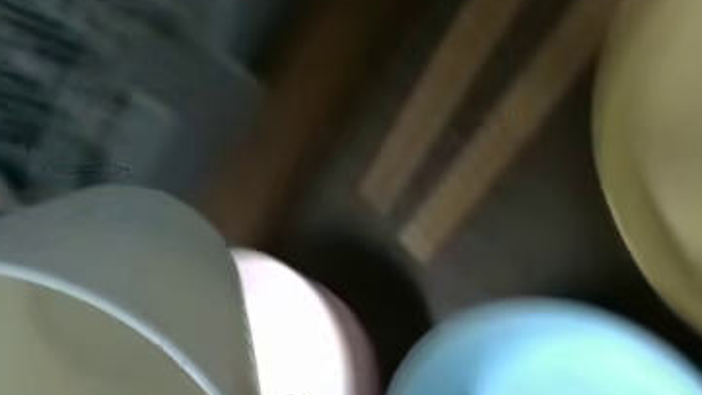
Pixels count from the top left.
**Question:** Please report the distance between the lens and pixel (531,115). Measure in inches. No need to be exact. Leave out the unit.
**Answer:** 12

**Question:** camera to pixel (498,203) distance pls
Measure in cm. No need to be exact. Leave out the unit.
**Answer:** 30

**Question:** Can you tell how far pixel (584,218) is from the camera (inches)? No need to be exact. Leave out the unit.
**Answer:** 11

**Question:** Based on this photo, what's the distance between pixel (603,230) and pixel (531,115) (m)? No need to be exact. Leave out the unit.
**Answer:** 0.06

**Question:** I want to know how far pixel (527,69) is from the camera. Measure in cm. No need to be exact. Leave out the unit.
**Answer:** 30

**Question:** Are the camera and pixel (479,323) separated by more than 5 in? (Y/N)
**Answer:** Y.

